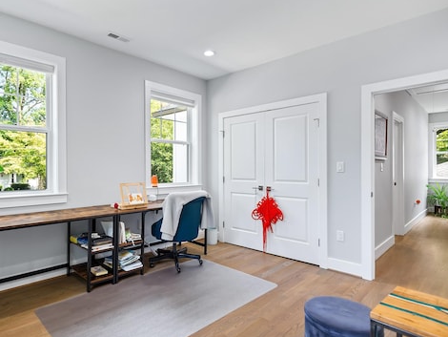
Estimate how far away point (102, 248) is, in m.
2.901
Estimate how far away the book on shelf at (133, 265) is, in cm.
312.3
